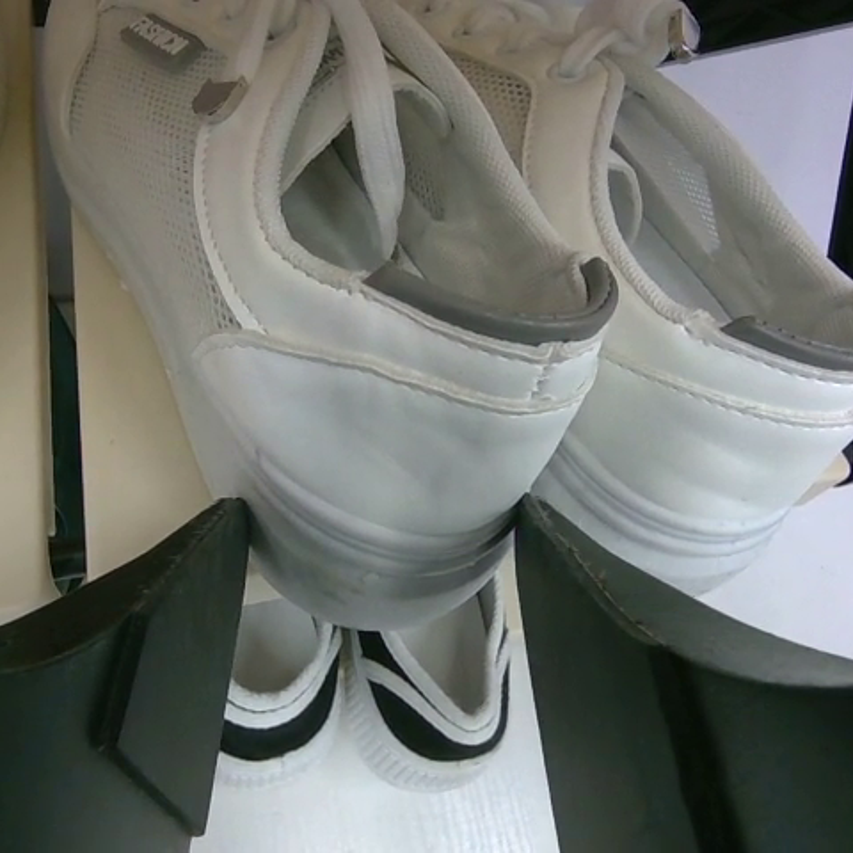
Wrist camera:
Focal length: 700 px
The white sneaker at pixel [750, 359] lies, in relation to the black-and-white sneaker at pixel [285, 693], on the right side of it in the image.
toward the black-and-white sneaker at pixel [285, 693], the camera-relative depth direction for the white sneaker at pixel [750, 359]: farther
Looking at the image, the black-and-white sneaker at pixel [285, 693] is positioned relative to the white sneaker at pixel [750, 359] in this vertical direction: down.
